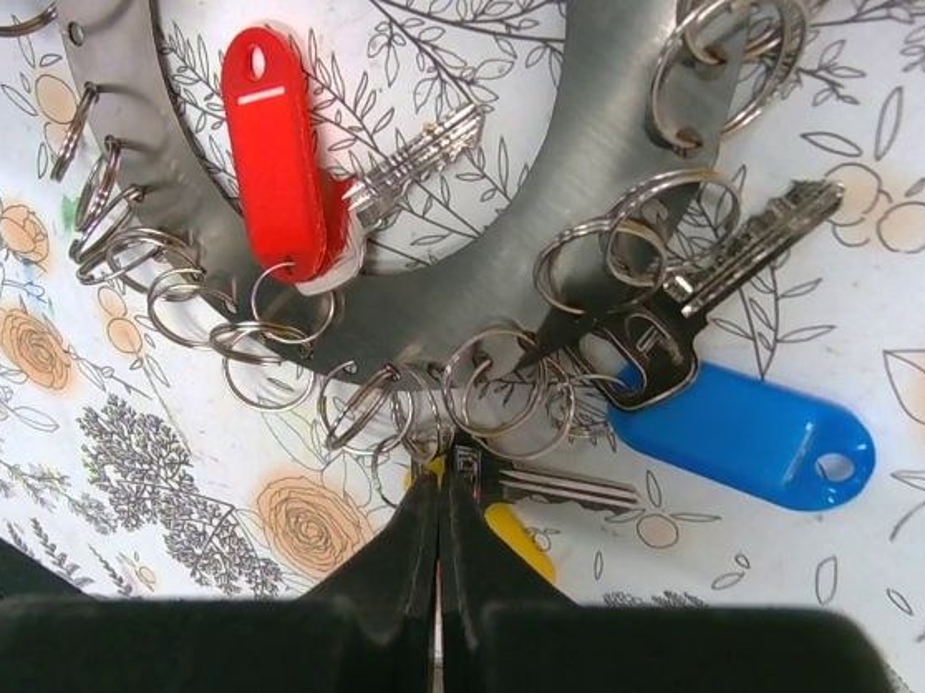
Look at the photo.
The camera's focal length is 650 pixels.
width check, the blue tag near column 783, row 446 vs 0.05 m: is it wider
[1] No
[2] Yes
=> [1] No
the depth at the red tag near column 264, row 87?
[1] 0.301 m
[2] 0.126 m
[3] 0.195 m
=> [2] 0.126 m
